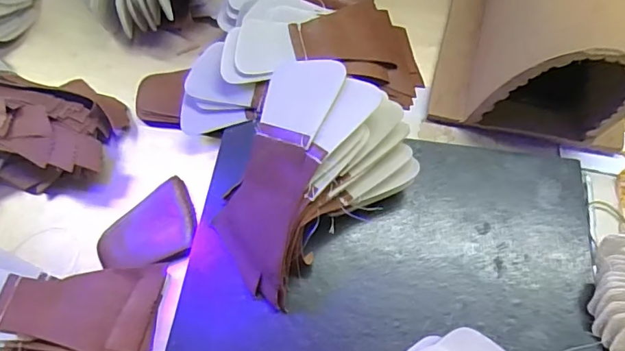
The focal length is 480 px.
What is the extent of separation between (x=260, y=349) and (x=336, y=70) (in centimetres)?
20.4

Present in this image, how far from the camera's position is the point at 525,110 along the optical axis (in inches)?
17.09

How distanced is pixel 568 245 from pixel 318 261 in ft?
0.63

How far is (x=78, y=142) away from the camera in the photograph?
1.277 ft

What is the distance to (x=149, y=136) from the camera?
44.5 centimetres

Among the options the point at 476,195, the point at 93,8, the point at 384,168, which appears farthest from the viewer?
the point at 93,8

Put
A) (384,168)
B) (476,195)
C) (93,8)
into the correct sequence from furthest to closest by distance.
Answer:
(93,8) > (476,195) > (384,168)

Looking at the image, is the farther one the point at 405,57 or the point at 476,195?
the point at 405,57

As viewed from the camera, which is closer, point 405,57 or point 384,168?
point 384,168

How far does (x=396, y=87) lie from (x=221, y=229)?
20.7cm

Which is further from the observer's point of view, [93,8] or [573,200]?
[93,8]

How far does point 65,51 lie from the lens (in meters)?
0.48

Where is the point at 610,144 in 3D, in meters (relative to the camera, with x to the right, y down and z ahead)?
(0.257, -0.027, 0.415)

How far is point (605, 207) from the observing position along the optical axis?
0.40m

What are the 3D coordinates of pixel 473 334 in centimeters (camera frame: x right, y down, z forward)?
(11.0, 10.9, 33.0)

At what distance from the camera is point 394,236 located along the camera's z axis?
37.5 centimetres

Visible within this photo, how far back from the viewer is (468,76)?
1.416 ft

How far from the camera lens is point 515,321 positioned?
34.7 cm

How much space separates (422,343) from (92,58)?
1.319 ft

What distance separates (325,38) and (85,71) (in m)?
0.24

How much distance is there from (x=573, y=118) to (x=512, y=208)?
0.11 metres

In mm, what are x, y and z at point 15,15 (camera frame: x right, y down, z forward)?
(-300, -162, 486)

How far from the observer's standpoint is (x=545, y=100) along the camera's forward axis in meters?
0.43
